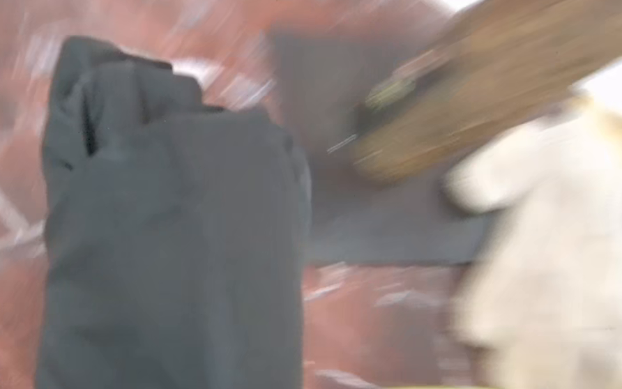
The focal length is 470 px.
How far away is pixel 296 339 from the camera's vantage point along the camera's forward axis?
7.5 cm

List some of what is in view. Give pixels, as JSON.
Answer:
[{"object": "folded black umbrella", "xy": [164, 298]}]

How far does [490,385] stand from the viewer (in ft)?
0.967

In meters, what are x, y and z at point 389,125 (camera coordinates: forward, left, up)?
(0.271, -0.037, 0.034)

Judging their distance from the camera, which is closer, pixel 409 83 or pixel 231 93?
pixel 409 83

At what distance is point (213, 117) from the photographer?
0.248 feet

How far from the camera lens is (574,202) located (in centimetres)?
38.2

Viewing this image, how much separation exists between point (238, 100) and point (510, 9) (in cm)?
13.5

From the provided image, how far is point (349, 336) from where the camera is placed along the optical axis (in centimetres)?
26.0

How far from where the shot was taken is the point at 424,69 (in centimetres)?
25.0

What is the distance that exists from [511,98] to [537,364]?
158 mm

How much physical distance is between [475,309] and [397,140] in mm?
105

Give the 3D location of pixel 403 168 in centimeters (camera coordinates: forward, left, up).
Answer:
(28.7, -4.7, 1.3)

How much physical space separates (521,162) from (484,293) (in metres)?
0.102

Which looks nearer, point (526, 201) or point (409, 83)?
point (409, 83)

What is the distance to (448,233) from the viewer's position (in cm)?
31.8

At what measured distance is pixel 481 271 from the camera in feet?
1.052

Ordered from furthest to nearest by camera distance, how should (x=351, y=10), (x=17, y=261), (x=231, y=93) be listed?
1. (x=351, y=10)
2. (x=231, y=93)
3. (x=17, y=261)
